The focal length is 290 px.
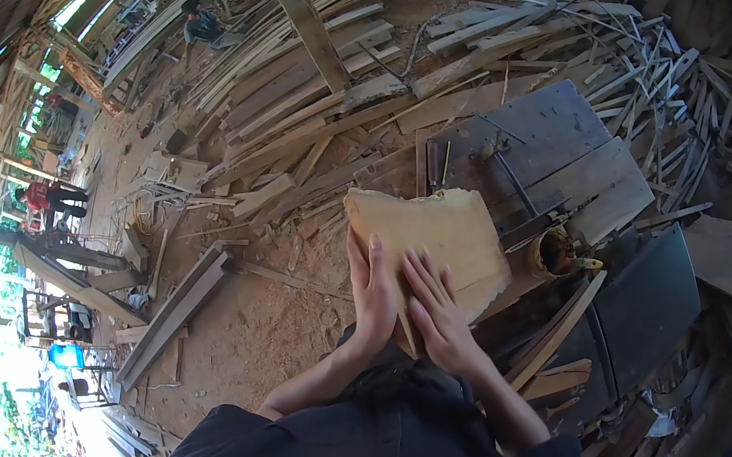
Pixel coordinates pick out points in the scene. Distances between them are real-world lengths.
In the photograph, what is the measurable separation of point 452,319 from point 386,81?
1.764 metres

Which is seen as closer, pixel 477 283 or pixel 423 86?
pixel 477 283

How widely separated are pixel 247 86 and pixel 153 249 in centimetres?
167.7

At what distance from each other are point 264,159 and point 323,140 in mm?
439

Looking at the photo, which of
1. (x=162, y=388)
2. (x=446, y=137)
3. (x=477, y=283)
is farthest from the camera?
(x=162, y=388)

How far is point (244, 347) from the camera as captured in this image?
1.678 metres

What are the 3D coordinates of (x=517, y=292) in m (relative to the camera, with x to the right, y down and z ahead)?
(0.415, 0.172, 0.690)

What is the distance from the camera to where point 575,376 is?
1.891ft

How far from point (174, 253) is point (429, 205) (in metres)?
2.271

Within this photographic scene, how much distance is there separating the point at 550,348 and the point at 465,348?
503mm

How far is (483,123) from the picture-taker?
0.804 metres

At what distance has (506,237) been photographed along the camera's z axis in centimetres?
69.4

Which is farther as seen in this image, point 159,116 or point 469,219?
point 159,116

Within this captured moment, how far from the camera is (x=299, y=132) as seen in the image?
177.5cm

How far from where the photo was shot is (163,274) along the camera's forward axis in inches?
78.68

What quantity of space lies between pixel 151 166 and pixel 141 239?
742mm

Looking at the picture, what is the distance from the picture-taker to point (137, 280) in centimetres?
197.9

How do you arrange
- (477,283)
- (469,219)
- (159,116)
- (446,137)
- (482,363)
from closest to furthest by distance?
(482,363) < (477,283) < (469,219) < (446,137) < (159,116)

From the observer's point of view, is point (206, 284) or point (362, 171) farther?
point (206, 284)

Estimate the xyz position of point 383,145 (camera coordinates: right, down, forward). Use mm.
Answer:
(111, -523, 1742)

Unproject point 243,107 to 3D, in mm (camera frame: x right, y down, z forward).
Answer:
(-968, -969, 1994)

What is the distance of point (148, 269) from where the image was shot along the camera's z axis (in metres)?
1.992

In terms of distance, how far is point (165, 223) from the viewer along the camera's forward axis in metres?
2.130
